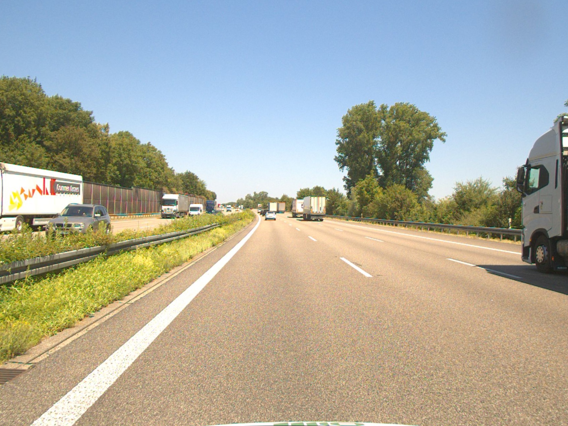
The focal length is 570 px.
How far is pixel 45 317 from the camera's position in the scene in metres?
7.57

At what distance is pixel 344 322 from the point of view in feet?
26.4

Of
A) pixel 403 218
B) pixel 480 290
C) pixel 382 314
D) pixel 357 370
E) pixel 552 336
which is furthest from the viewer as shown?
pixel 403 218

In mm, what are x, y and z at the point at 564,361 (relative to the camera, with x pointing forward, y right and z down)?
(5972, 2928, 1477)

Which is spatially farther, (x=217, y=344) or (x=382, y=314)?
(x=382, y=314)

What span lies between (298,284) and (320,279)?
3.98 feet

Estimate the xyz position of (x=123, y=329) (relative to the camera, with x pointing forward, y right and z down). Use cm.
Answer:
(759, -212, 147)

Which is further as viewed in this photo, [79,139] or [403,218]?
[79,139]

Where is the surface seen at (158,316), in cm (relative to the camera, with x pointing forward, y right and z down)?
(840, -184, 145)

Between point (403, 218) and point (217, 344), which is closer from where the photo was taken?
point (217, 344)

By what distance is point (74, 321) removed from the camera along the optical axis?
7811mm

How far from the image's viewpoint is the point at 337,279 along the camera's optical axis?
43.5ft

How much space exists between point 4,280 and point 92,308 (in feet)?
4.37

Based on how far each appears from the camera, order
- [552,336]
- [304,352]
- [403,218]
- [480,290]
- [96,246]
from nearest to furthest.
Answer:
[304,352] → [552,336] → [480,290] → [96,246] → [403,218]

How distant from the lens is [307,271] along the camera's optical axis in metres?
15.1

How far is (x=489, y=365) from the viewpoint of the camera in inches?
229

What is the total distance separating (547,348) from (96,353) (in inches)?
199

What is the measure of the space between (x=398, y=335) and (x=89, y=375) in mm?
3771

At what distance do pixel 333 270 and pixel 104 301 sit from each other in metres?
7.28

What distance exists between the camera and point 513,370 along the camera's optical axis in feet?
18.3

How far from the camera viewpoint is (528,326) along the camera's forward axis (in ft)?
25.6

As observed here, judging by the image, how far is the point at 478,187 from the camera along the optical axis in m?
50.2

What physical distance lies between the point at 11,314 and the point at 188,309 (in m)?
2.61
